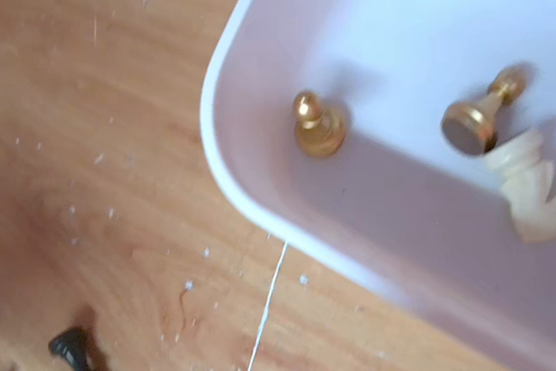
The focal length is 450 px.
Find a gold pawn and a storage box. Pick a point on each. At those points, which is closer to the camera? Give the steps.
Gold pawn: at (317, 125), depth ~ 21.2 cm
Storage box: at (222, 154), depth ~ 17.2 cm
Compare the depths: 17.2 < 21.2
Closer: storage box
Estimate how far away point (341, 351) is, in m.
0.215
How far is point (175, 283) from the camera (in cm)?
24.4
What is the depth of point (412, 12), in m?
0.223
